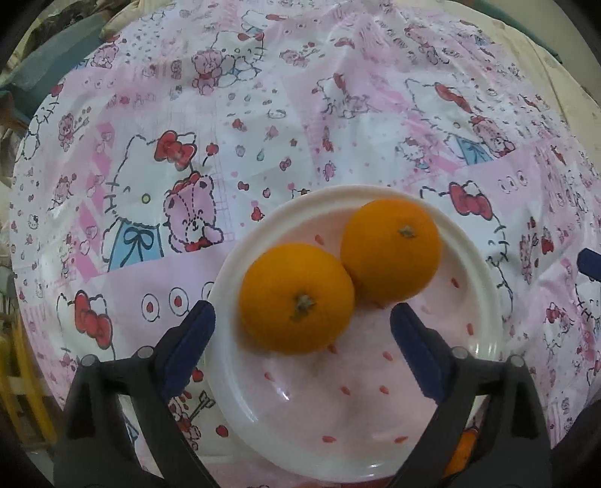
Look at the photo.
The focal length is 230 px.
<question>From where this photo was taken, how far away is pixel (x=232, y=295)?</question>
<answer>5.2 inches</answer>
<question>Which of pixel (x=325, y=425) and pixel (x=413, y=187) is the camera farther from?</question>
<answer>pixel (x=413, y=187)</answer>
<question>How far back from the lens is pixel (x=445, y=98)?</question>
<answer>8.1 inches</answer>
